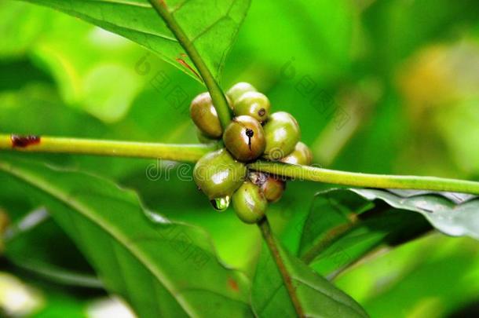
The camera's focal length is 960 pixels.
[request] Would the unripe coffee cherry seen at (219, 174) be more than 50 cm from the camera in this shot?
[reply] no
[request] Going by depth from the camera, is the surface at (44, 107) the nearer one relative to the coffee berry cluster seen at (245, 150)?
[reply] no
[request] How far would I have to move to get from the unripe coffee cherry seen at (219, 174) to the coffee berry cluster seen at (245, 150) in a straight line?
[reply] 1.0 cm
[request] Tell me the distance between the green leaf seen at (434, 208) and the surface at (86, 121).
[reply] 15.3 cm
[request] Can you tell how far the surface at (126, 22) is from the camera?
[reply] 25.4 cm
